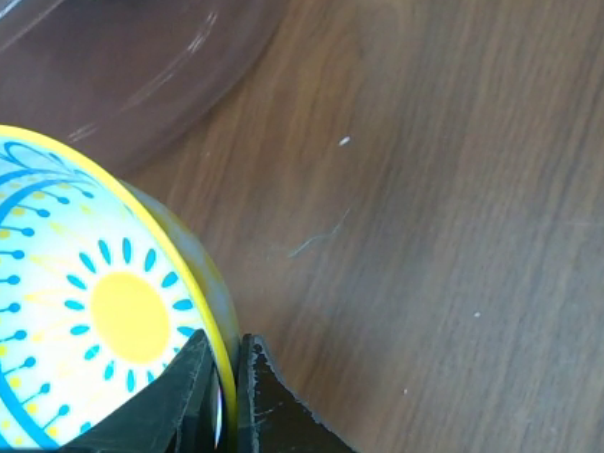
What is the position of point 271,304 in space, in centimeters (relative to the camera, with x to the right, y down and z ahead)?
(-1.6, 4.0, 28.8)

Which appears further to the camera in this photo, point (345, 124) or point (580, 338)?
point (345, 124)

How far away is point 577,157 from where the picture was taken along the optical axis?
27.6cm

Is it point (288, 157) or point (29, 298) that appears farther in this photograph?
point (288, 157)

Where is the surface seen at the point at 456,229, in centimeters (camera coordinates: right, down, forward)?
(7.5, 0.2, 27.8)

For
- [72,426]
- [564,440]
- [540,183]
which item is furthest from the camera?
[540,183]

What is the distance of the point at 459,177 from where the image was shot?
285 millimetres

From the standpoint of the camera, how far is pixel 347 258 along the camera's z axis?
11.25 inches

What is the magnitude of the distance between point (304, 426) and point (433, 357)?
19.3 cm

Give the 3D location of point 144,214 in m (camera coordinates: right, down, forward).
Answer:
(-0.034, -0.002, 0.119)

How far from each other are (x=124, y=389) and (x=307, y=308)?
0.413 ft

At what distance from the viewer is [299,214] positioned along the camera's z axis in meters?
0.30

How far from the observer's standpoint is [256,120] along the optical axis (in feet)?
1.04

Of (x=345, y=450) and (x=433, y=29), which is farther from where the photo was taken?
(x=433, y=29)

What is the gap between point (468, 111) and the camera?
29.3cm

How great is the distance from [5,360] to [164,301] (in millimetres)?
59

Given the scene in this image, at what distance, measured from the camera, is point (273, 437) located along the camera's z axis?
0.08m

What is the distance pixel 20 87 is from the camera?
362 millimetres

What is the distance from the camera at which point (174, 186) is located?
0.32 metres

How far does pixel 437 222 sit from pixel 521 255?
41mm

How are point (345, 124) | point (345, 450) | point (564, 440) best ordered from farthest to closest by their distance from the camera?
point (345, 124)
point (564, 440)
point (345, 450)

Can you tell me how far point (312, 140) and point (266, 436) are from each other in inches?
9.49

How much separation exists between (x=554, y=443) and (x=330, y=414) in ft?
0.32
